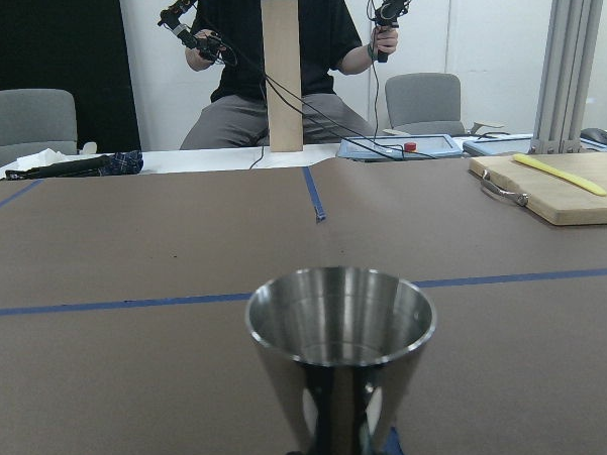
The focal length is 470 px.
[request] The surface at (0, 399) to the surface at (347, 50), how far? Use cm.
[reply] 163.5 cm
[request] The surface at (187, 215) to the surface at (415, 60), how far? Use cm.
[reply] 230.4 cm
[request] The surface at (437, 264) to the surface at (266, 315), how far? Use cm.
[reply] 29.7 cm
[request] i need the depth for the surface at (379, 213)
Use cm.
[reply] 52.9 cm
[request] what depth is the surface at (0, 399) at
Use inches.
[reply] 10.5 in
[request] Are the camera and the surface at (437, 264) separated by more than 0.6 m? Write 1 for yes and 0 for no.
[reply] 0
